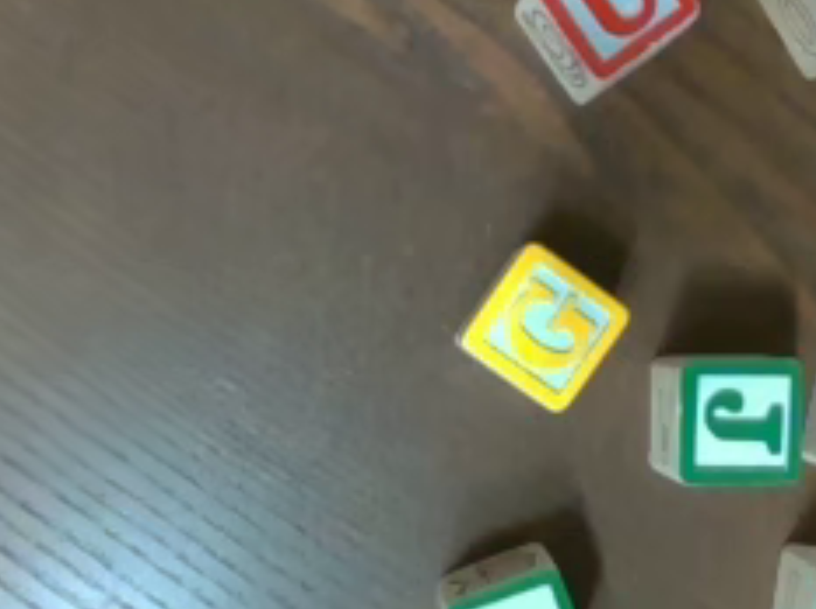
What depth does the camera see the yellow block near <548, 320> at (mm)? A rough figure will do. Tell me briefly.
I'd say 267 mm.

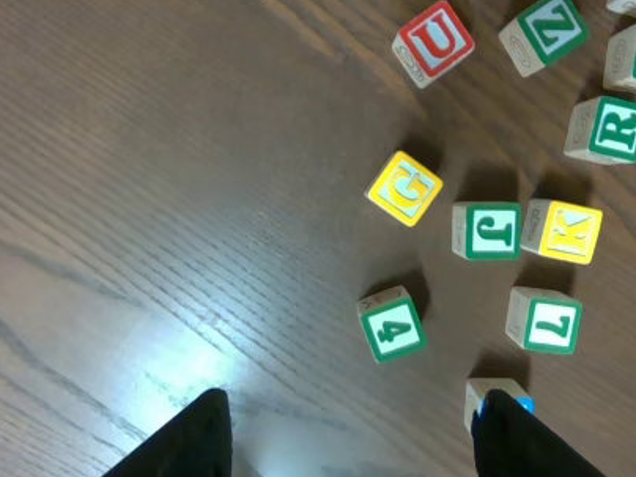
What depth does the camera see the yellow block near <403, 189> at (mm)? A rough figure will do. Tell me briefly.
I'd say 268 mm.

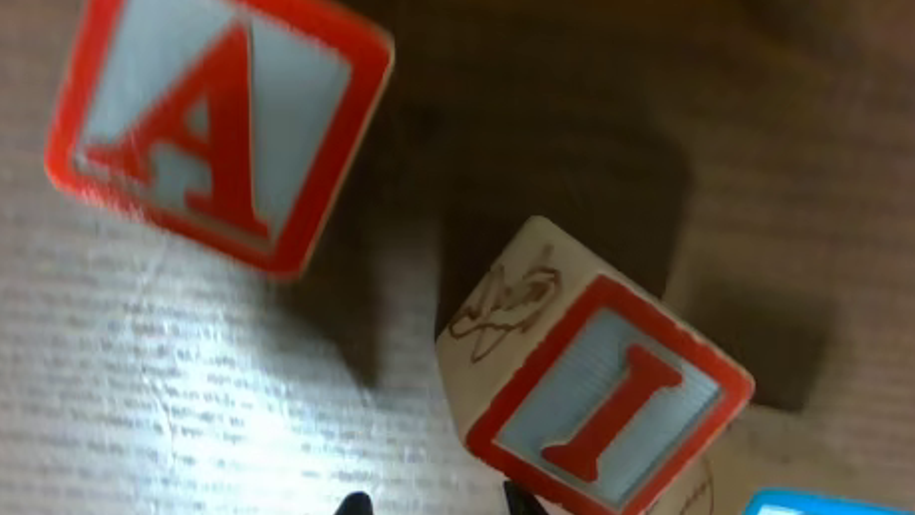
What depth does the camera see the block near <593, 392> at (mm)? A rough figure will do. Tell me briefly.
I'd say 86 mm.

